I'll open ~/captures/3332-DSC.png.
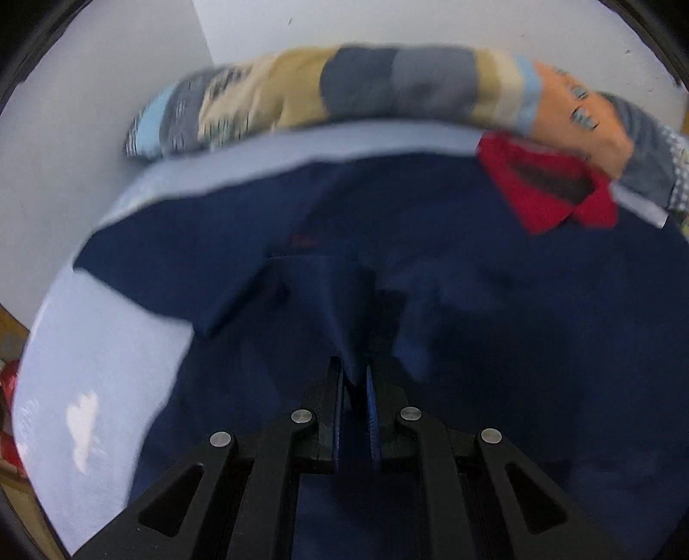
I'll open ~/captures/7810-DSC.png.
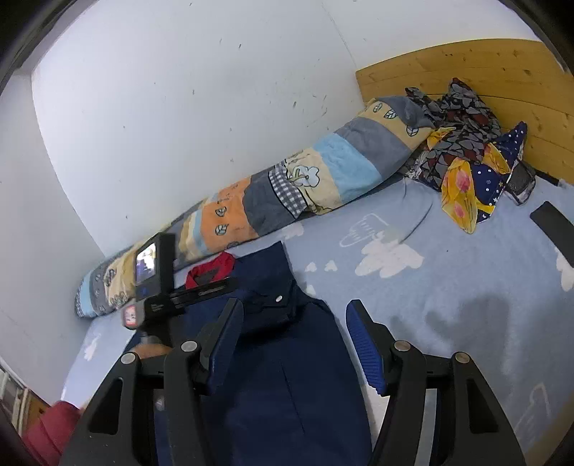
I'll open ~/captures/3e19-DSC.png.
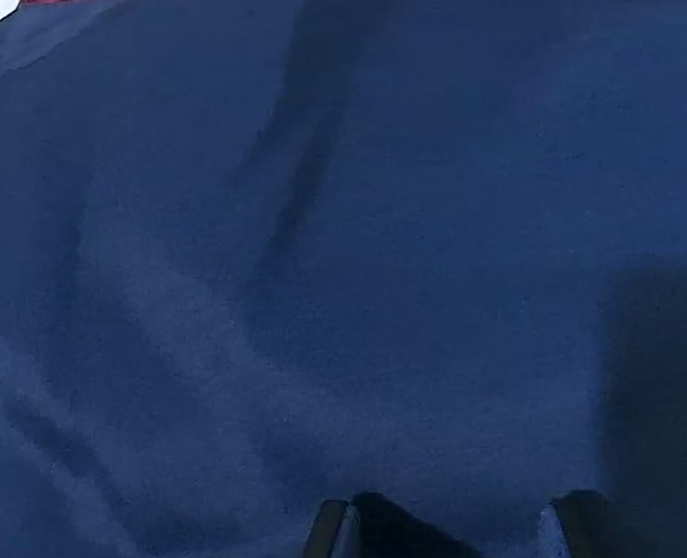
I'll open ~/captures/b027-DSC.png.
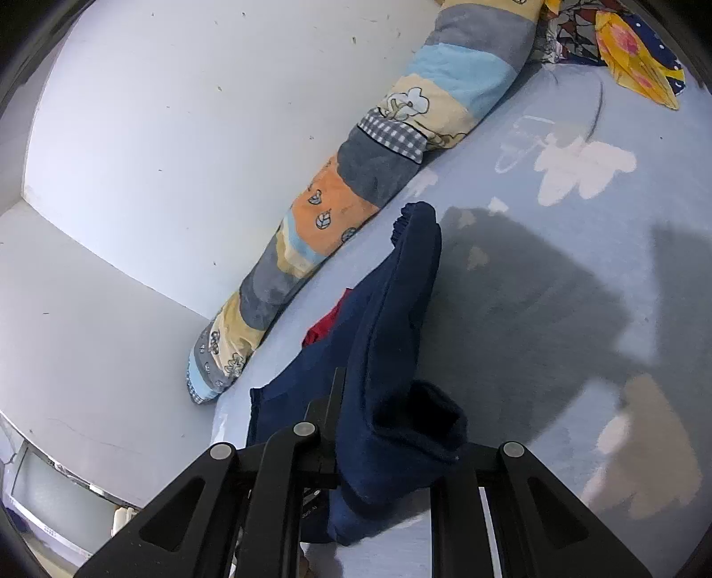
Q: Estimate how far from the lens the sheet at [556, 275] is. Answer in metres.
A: 0.186 meters
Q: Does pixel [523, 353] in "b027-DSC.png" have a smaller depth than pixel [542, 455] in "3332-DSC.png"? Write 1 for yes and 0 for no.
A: 0
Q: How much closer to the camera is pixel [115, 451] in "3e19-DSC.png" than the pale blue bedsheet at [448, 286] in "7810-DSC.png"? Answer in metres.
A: 0.139 meters
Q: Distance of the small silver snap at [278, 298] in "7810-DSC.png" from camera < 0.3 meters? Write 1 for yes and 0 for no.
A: 0
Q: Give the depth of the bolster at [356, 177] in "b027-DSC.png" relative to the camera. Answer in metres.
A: 0.521 meters
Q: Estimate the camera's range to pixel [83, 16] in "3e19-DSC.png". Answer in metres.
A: 0.260 meters
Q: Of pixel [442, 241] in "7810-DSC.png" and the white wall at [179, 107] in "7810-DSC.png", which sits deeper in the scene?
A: the white wall at [179, 107] in "7810-DSC.png"
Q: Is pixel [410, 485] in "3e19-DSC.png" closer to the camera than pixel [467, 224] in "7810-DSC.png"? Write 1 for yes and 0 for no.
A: 1
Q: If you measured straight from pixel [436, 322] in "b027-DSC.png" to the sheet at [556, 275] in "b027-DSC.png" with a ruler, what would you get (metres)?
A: 0.135 meters
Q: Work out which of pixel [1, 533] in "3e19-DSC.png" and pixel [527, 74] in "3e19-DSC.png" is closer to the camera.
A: pixel [1, 533] in "3e19-DSC.png"
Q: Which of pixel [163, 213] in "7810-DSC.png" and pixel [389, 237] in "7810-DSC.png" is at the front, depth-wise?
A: pixel [389, 237] in "7810-DSC.png"
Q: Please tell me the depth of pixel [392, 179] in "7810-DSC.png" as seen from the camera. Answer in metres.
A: 0.640 meters
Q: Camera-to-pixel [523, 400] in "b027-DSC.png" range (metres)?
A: 0.167 meters
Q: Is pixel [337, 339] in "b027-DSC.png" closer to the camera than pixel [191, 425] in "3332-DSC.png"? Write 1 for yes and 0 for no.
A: 0
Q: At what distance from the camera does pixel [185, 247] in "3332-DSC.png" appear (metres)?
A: 0.295 meters
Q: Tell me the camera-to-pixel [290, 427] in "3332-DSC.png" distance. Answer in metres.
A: 0.072 meters
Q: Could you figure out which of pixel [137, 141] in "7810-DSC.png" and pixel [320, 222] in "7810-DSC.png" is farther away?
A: pixel [137, 141] in "7810-DSC.png"
